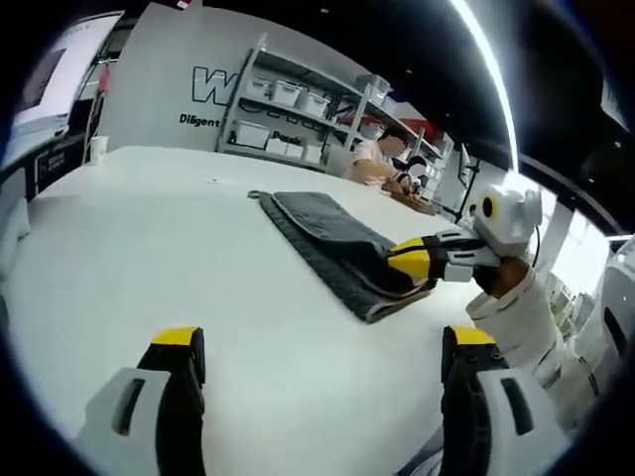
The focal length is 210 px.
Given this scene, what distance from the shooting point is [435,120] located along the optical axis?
12.417ft

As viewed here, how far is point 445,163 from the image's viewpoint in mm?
4299

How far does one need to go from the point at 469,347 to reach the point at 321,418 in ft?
0.331

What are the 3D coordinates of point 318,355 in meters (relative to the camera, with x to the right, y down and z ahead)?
(-0.002, 0.095, 0.151)

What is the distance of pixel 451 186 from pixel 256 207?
5775mm

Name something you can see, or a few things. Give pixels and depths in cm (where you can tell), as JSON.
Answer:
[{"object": "broad white table", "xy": [149, 258], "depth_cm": 16.9}, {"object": "shelving rack", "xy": [298, 114]}]

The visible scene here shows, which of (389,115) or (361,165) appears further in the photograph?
(389,115)

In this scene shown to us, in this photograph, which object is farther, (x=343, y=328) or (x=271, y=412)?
(x=343, y=328)

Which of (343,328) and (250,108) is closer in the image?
(343,328)

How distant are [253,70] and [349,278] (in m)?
2.829

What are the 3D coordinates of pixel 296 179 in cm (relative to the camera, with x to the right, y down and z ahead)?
(-9.9, -22.6, 79.4)

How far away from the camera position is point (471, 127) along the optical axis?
3.242m

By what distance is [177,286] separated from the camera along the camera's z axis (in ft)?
0.519

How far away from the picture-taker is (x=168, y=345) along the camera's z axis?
6.7 cm

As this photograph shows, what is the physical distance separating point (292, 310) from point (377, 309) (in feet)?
0.293

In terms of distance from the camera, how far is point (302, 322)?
0.590ft

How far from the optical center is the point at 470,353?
0.232ft

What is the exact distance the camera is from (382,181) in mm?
1540
